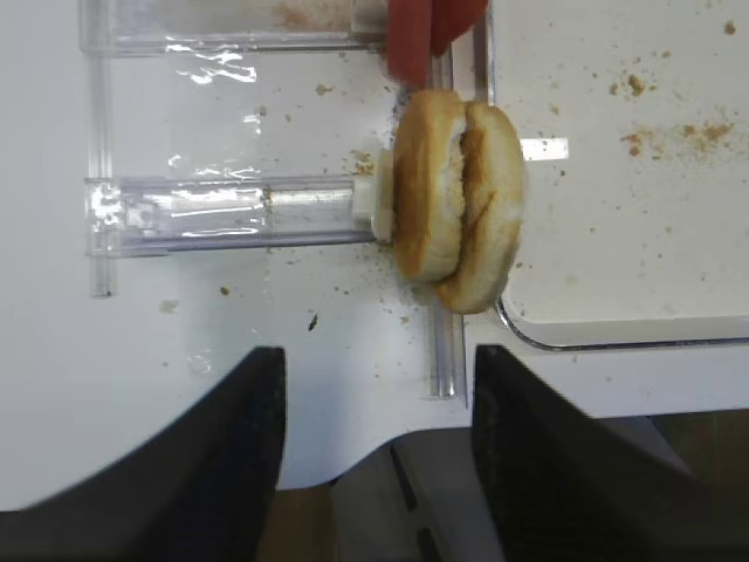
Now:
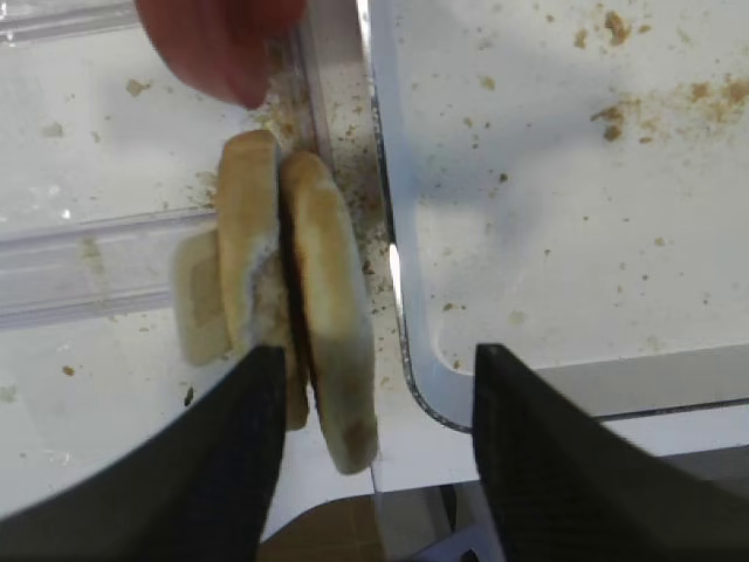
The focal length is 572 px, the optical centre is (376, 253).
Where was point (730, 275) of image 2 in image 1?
[719, 260]
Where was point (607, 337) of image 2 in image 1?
[635, 301]
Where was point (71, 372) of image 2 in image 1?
[227, 293]
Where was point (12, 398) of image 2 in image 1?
[172, 310]
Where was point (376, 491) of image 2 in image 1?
[451, 424]
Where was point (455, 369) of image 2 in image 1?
[522, 316]
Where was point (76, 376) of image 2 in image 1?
[230, 296]
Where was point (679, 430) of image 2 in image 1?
[691, 388]
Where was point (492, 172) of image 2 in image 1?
[555, 168]
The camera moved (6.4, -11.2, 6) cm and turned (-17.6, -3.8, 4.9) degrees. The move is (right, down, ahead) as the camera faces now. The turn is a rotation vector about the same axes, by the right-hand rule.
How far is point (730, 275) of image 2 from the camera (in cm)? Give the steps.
In image 1: (719, 260)
Lens distortion: small
Corrected for the turn = (719, 260) rotated by (17.6, 3.8, -4.9) degrees = (785, 40)
Disparity in y = 40 - 275 = -235 px
Pixels from centre = 40 - 253 = -213 px
Depth = (focal length · move down - pixels from centre · move ahead) / disparity = (572 · (-11.2) - (-213) · 6) / (-235) = (-6406.4 - (-1278)) / (-235) = -5128.4 / (-235) = 21.8 cm
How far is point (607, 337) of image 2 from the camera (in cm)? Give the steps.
In image 1: (635, 301)
Lens distortion: small
Corrected for the turn = (635, 301) rotated by (17.6, 3.8, -4.9) degrees = (686, 96)
Disparity in y = 96 - 337 = -241 px
Pixels from centre = 96 - 253 = -157 px
Depth = (focal length · move down - pixels from centre · move ahead) / disparity = (572 · (-11.2) - (-157) · 6) / (-241) = (-6406.4 - (-942)) / (-241) = -5464.4 / (-241) = 22.7 cm
